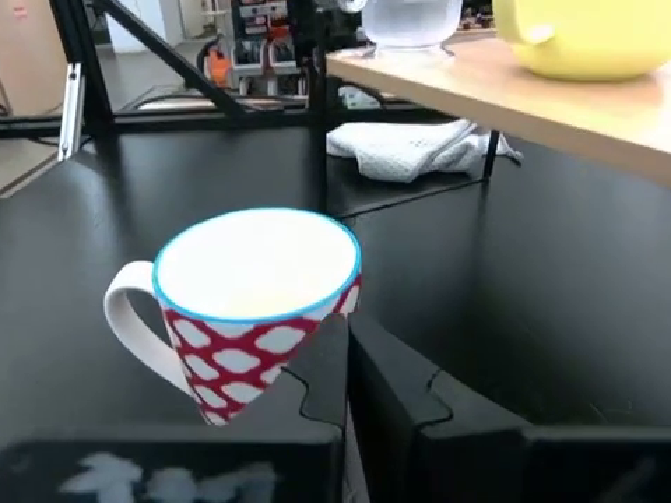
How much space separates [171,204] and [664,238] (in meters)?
0.46

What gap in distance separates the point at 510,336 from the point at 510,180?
26.2cm

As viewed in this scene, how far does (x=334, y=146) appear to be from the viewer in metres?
0.55

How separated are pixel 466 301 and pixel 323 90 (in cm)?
43.2

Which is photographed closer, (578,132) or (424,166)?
(578,132)

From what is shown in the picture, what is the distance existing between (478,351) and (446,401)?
23.6 cm

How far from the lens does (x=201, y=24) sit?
457.4cm

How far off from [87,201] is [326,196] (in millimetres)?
265

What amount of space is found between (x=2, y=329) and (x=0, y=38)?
11.359ft

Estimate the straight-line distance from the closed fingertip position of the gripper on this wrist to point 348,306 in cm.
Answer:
7.3

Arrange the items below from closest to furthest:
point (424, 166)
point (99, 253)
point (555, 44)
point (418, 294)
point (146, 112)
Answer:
point (555, 44) < point (418, 294) < point (99, 253) < point (424, 166) < point (146, 112)

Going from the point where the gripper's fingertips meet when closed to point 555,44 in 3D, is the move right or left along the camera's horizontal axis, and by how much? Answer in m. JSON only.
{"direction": "right", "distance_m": 0.107}

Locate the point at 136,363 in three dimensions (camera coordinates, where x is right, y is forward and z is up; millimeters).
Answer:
(-126, 277, -71)

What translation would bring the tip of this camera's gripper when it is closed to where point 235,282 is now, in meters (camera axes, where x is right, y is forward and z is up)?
(-0.043, 0.072, 0.006)

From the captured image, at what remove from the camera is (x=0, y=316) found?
1.037ft

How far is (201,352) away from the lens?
162 mm

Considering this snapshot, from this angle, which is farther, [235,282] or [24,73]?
[24,73]

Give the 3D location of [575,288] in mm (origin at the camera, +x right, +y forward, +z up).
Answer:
(173, 341, -27)

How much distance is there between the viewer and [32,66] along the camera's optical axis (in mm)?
3024

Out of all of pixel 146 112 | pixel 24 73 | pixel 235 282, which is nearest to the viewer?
pixel 235 282

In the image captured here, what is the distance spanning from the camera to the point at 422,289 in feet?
1.12

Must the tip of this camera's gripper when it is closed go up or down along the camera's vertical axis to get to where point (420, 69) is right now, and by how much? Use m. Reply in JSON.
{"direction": "up", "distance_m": 0.135}

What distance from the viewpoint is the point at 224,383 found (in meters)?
0.17

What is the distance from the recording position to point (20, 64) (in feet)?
9.61

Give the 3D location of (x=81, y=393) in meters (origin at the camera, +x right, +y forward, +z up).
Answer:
(-0.150, 0.255, -0.084)

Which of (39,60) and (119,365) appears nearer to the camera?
(119,365)

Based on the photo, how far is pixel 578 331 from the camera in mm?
301
